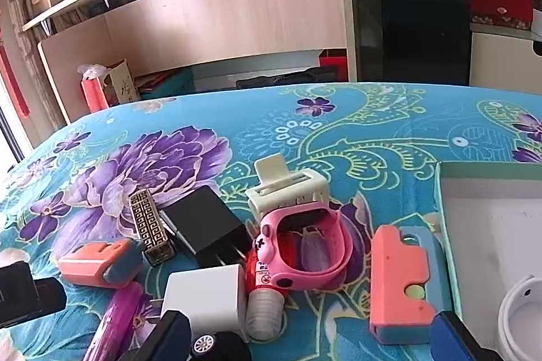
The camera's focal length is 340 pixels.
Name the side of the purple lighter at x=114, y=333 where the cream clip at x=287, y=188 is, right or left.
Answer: Right
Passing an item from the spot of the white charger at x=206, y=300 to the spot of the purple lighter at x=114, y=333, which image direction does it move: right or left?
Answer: Left
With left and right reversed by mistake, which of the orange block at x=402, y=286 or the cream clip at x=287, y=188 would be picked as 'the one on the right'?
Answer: The cream clip
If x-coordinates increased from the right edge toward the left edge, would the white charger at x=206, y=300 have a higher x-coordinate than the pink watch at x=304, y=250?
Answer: Yes
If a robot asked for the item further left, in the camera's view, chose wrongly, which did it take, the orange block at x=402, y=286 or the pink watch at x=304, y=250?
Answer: The orange block
